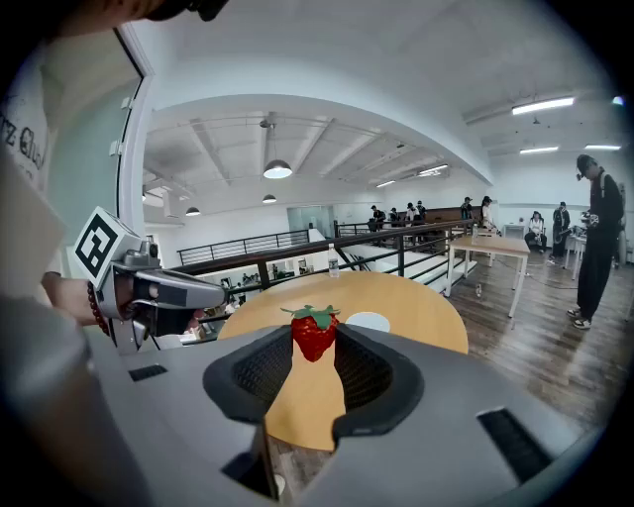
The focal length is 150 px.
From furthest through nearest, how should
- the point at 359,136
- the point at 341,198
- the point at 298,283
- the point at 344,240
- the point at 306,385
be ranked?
1. the point at 341,198
2. the point at 359,136
3. the point at 344,240
4. the point at 298,283
5. the point at 306,385

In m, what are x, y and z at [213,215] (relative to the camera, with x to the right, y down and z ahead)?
(-4.410, -1.549, 5.592)

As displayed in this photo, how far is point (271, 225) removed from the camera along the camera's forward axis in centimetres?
649.1

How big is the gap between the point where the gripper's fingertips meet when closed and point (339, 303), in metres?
0.603

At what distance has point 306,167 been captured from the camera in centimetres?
564.4

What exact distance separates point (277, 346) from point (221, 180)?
259.24 inches

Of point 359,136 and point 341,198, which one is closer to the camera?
point 359,136

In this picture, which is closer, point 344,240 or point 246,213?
point 344,240

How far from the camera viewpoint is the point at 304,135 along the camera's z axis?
354.4 cm

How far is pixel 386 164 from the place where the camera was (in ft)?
17.437

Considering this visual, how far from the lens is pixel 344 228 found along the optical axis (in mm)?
7226

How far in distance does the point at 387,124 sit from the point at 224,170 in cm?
524.9

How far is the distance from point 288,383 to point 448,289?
2.347 m

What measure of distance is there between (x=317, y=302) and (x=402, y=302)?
391mm

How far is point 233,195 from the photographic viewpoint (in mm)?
5650

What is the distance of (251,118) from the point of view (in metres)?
2.161

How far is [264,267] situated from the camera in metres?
0.991

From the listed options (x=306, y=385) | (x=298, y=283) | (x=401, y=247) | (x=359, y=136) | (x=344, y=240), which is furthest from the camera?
(x=359, y=136)

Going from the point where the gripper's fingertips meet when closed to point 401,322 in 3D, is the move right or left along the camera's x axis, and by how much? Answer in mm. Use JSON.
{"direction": "right", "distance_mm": 312}

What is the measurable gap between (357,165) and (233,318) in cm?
665.8

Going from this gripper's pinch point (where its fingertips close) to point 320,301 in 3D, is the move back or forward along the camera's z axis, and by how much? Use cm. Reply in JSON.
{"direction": "forward", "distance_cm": 59.7}

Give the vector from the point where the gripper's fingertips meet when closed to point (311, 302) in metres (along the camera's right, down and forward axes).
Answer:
(-0.017, 0.196, 0.601)

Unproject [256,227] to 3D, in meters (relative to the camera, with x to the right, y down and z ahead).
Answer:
(-2.659, -1.068, 6.285)

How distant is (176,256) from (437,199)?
1109.4cm

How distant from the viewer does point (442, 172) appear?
420.5 cm

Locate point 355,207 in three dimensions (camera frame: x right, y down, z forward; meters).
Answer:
(2.029, -2.316, 7.556)

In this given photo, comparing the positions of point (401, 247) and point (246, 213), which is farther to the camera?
point (246, 213)
